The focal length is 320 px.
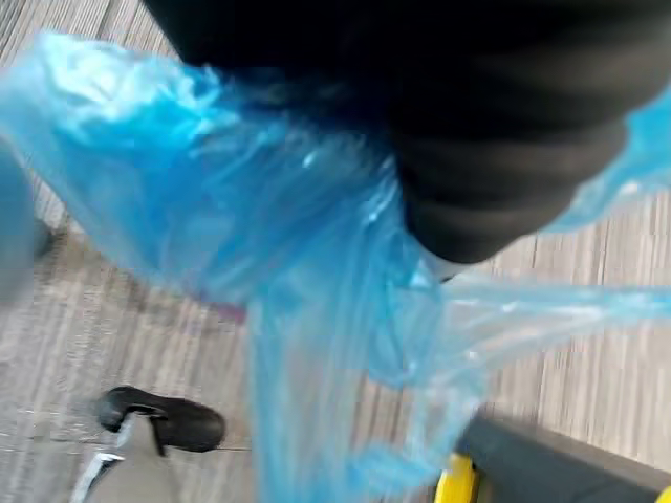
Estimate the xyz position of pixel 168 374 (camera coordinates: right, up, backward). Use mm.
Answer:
(-287, -184, -512)

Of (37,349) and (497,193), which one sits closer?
(497,193)

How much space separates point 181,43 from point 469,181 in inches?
3.10

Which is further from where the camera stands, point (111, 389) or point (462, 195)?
point (111, 389)

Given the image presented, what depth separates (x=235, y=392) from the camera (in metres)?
0.546

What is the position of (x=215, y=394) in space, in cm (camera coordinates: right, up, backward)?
(-22.0, -22.6, -53.6)

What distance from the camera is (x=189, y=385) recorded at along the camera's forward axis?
52.2cm

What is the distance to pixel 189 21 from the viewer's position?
7.3 cm

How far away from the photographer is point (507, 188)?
0.222 feet

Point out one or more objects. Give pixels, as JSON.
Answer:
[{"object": "blue bag", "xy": [262, 241]}]

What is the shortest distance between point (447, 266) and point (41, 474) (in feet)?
2.159

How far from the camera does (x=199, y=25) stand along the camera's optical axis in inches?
2.89

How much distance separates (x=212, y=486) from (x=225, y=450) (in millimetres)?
60

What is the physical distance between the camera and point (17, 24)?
46.7 cm

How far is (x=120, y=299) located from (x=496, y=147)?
578mm

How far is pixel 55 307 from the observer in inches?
18.10

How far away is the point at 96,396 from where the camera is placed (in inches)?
18.76

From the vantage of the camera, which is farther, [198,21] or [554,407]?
[554,407]
